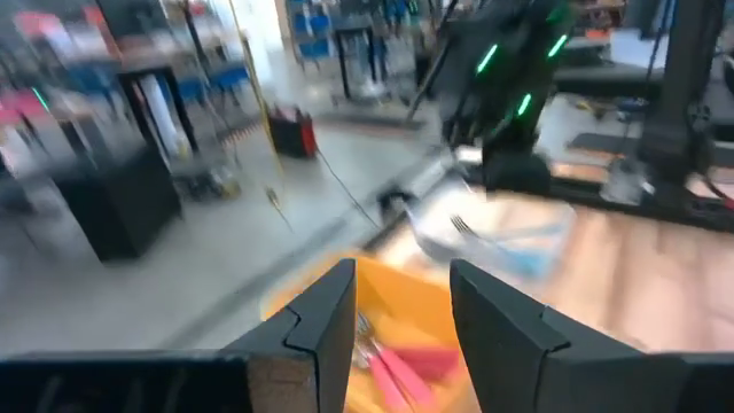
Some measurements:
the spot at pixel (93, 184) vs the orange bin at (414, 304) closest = The orange bin at (414, 304).
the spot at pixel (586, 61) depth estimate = 0.94 meters.
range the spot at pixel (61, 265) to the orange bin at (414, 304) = 2.61 meters.
